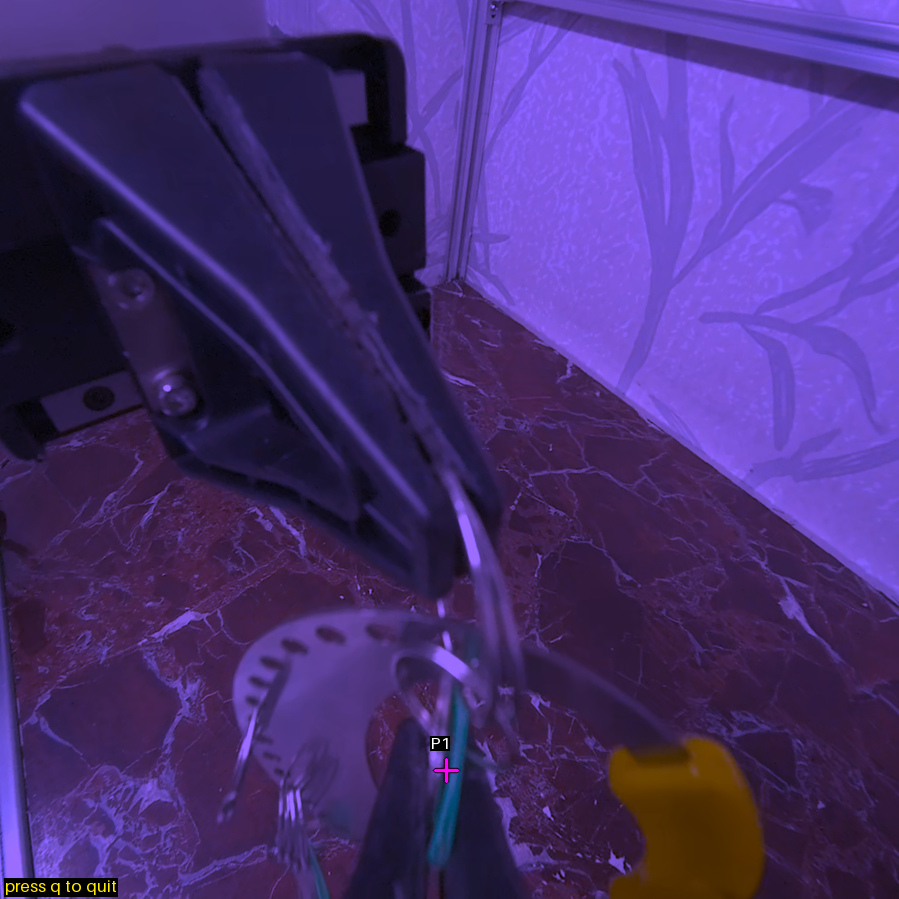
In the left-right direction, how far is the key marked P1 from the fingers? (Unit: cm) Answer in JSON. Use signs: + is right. {"right_cm": 0.4}
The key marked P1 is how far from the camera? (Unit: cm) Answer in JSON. {"value_cm": 7.7}
